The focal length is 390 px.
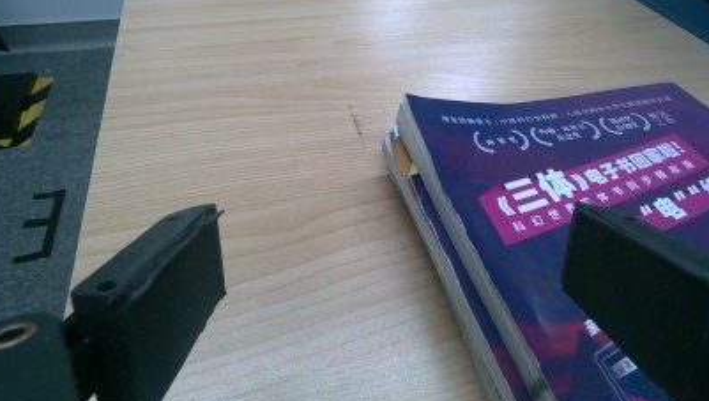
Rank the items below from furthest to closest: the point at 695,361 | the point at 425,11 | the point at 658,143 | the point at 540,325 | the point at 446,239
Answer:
the point at 425,11 → the point at 658,143 → the point at 446,239 → the point at 540,325 → the point at 695,361

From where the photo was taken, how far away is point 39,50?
1.287 meters

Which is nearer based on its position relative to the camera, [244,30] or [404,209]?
[404,209]

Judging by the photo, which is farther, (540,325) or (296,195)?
(296,195)

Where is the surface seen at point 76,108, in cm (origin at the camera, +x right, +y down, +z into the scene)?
(-82.9, -27.5, 112.6)

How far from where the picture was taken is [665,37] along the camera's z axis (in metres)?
0.343

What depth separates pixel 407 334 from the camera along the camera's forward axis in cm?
15.9

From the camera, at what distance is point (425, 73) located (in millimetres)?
282

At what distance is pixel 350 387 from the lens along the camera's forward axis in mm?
145

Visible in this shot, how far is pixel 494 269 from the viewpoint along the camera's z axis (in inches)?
5.45

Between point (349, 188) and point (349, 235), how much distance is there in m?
0.030

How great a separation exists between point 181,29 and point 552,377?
1.076 ft

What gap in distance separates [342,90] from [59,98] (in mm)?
1281

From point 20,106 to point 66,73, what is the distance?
0.196 metres

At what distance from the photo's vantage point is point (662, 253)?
6.9 cm

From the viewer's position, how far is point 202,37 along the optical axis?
0.292 m

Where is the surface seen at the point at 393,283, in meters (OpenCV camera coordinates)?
(0.017, 0.037, 0.173)

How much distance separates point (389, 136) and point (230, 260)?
0.099 m

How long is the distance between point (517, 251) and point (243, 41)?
25.2 cm

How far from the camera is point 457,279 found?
14.5cm

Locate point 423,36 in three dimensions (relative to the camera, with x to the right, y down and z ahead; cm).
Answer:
(5.7, -13.6, 31.6)

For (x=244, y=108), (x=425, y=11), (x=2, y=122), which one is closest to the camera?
(x=244, y=108)

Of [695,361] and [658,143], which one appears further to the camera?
[658,143]
